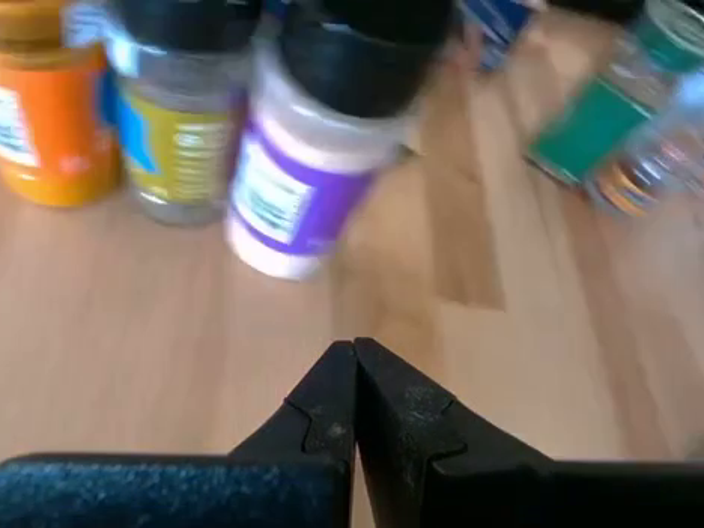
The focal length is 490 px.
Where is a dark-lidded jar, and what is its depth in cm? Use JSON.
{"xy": [176, 42], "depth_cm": 12.6}
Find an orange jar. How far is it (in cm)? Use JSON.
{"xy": [20, 44], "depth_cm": 12.6}
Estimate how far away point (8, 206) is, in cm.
18.5
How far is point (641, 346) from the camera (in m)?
0.290
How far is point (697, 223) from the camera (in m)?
0.360
